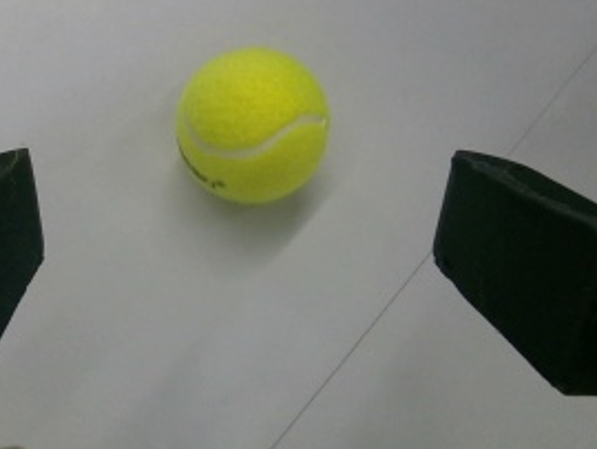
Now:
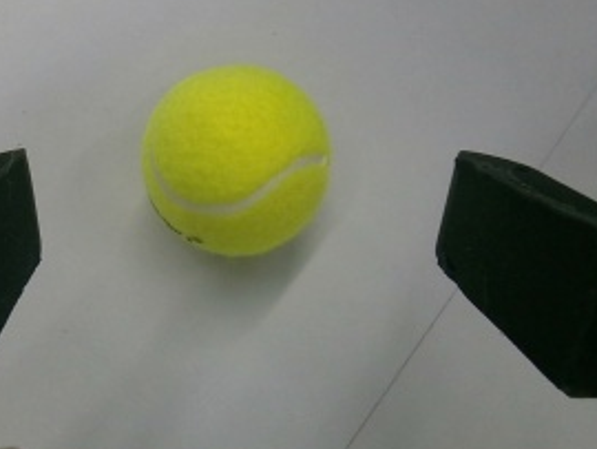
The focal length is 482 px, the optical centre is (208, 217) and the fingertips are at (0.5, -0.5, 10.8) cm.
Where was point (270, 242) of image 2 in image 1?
[280, 187]
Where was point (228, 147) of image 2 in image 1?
[247, 103]
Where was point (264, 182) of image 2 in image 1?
[275, 131]
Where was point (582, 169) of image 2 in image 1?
[547, 155]
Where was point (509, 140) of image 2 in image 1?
[484, 130]
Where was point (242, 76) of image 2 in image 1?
[259, 53]
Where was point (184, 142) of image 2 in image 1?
[213, 100]
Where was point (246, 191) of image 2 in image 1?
[261, 138]
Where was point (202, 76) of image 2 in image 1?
[228, 53]
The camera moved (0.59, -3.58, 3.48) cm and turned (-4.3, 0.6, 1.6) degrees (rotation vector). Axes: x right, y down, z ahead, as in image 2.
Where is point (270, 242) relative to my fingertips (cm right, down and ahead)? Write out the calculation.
Same point in image 1: (280, 187)
Lens distortion: small
Corrected for the turn = (280, 187) rotated by (4.3, -0.6, -1.6) degrees = (274, 149)
Parallax in y = 149 - 242 = -93 px
Pixels from centre = 149 - 217 = -68 px
Depth = (focal length * move down - pixels from centre * move ahead) / parallax = (482 * (-3.58) - (-68) * 3.48) / (-93) = (-1725.56 - (-236.64)) / (-93) = -1488.92 / (-93) = 16.0 cm
Right of the camera = (x - centre x) * depth / focal length = (270 - 208) * 16.0 / 482 = 2.1 cm
Down from the camera = (y - centre y) * depth / focal length = (242 - 217) * 16.0 / 482 = 0.8 cm
Offset = (right, down, depth) - fingertips = (2.1, 0.8, 16.0) - (0.5, -0.5, 10.8) = (1.6, 1.3, 5.2) cm
Between the fingers? no
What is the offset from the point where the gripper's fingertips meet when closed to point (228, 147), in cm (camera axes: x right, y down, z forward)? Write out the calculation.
Same point in image 1: (247, 103)
Lens distortion: small
Corrected for the turn = (247, 103) rotated by (4.3, -0.6, -1.6) degrees = (239, 63)
Parallax in y = 63 - 147 = -84 px
Pixels from centre = 63 - 217 = -154 px
Depth = (focal length * move down - pixels from centre * move ahead) / parallax = (482 * (-3.58) - (-154) * 3.48) / (-84) = (-1725.56 - (-535.92)) / (-84) = -1189.64 / (-84) = 14.2 cm
Right of the camera = (x - centre x) * depth / focal length = (228 - 208) * 14.2 / 482 = 0.6 cm
Down from the camera = (y - centre y) * depth / focal length = (147 - 217) * 14.2 / 482 = -2.1 cm
Offset = (right, down, depth) - fingertips = (0.6, -2.1, 14.2) - (0.5, -0.5, 10.8) = (0.1, -1.6, 3.4) cm
Between the fingers? no
